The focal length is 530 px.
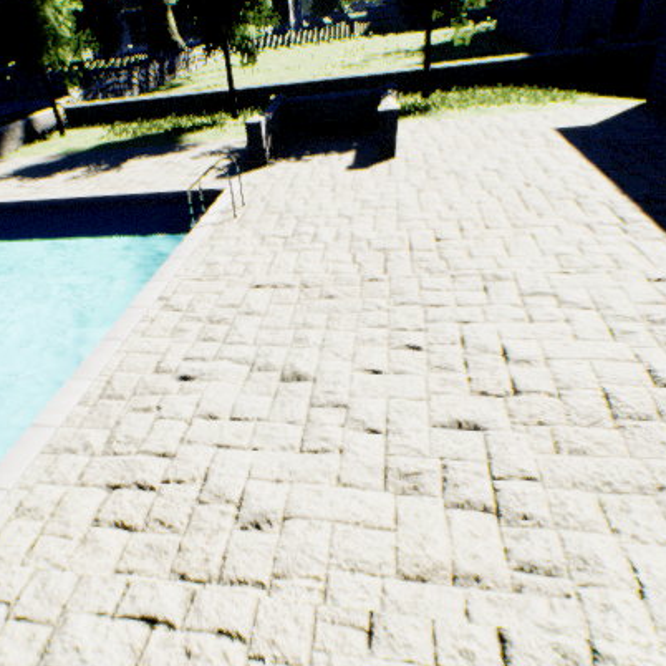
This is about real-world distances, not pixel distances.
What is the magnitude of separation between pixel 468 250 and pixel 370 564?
5541 millimetres

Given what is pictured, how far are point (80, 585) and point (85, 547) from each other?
1.09 feet

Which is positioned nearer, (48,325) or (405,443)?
(405,443)

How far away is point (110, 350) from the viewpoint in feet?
20.3

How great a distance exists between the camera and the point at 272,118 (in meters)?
14.1

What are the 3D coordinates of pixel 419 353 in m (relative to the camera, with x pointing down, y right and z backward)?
(0.24, 0.90, -5.96)

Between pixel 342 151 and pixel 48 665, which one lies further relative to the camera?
pixel 342 151

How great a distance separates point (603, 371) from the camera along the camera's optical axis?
556 centimetres

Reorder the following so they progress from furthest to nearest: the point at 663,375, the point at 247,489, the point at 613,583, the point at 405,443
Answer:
the point at 663,375 > the point at 405,443 > the point at 247,489 > the point at 613,583

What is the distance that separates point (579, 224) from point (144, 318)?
6648 mm

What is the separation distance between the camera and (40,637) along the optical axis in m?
3.23

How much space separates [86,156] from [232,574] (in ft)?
53.4

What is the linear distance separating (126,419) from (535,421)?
388 cm

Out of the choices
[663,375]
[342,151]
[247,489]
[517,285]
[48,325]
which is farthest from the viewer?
[342,151]

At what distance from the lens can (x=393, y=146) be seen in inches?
505

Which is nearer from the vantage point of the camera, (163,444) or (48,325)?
(163,444)

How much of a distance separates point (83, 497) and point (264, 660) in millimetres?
2143

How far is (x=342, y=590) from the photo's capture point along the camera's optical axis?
3.55 metres

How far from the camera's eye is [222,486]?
4.36 m

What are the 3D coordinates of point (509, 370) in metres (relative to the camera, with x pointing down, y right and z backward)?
(0.39, 1.72, -5.64)

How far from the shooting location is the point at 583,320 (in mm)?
6392

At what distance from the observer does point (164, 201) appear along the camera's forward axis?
12170 millimetres

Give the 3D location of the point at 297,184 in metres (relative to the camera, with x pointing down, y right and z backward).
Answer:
(-3.21, -0.86, -11.76)
